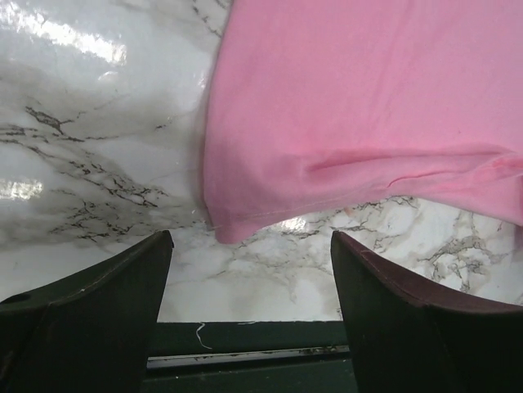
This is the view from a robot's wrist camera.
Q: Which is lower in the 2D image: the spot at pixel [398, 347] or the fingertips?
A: the spot at pixel [398, 347]
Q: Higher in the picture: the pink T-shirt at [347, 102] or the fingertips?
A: the pink T-shirt at [347, 102]
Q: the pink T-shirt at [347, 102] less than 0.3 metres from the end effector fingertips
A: yes
